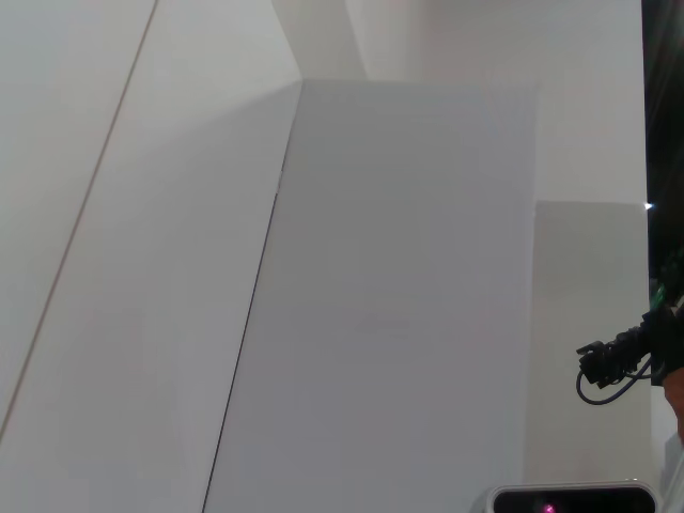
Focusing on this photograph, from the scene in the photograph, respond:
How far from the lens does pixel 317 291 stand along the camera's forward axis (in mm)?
955

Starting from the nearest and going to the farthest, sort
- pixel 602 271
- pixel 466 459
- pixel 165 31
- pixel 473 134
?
pixel 165 31 < pixel 466 459 < pixel 473 134 < pixel 602 271

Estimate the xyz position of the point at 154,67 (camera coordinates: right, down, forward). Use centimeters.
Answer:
(-18.4, -19.6, 67.0)

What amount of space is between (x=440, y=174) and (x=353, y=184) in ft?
0.449

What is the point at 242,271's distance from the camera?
0.919 metres

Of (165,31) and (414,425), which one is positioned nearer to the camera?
(165,31)

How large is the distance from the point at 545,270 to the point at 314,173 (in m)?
1.038

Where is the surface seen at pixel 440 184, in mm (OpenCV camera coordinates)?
(163, -116, 1002)

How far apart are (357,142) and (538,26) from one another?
147.4cm

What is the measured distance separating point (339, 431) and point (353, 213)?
33.0 cm

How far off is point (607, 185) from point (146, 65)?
163.4 centimetres

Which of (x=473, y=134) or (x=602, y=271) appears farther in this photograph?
(x=602, y=271)

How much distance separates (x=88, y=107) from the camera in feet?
1.879

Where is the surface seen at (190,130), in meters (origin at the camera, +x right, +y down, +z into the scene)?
(-0.166, -0.148, 0.753)

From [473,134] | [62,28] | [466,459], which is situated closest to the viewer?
[62,28]

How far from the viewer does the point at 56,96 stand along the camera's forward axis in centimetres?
53.2

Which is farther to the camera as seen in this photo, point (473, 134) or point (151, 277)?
point (473, 134)

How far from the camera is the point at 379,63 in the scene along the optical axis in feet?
6.003

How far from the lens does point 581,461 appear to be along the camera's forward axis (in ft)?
5.353

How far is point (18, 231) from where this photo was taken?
503mm

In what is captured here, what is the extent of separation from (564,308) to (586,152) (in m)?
0.529

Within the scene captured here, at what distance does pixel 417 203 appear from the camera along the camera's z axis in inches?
39.14

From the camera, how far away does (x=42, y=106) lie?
517 millimetres
